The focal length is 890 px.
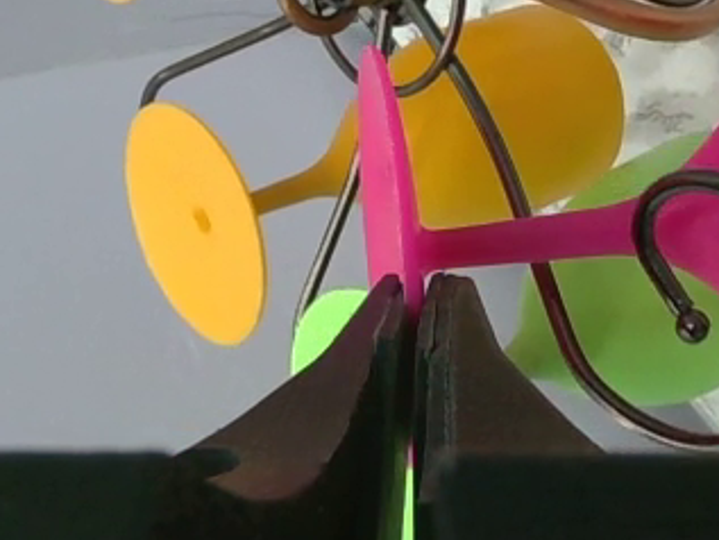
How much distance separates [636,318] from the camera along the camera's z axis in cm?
24.4

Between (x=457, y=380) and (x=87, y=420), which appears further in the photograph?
(x=87, y=420)

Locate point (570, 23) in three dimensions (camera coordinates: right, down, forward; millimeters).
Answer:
(81, -95, 329)

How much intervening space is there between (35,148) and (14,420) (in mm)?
196

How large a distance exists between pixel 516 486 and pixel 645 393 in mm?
240

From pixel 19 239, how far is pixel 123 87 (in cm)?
15.5

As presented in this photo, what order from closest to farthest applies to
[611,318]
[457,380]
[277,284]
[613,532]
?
[613,532], [457,380], [611,318], [277,284]

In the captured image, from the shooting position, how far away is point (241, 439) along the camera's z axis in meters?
0.084

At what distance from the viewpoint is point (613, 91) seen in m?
0.328

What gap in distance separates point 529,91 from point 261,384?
0.945 feet

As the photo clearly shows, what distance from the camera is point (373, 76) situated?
0.159m

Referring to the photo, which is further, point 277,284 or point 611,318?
point 277,284

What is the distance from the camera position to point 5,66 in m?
0.626

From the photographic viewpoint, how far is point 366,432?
88 mm

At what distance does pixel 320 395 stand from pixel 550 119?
238mm

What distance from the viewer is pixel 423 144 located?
0.297m

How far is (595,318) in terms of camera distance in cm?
24.3

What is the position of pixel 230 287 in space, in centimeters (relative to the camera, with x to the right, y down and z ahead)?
(-3.7, 0.4, 26.6)

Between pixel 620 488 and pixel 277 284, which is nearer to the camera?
pixel 620 488

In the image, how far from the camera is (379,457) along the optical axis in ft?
0.257

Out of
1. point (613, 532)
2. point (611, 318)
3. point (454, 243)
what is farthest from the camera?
point (611, 318)

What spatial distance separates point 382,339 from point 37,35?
0.582 metres

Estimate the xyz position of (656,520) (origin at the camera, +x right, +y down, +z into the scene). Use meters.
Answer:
(0.011, 0.009, 0.032)
